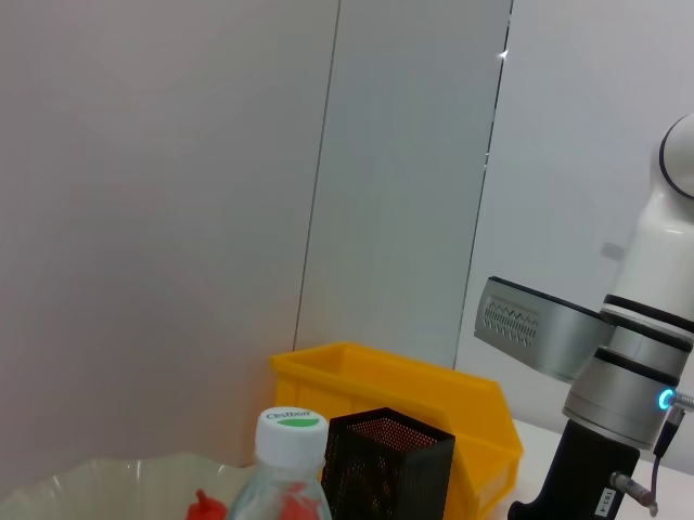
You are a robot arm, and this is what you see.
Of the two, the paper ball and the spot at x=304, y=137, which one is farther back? not found
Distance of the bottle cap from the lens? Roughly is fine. 11 in
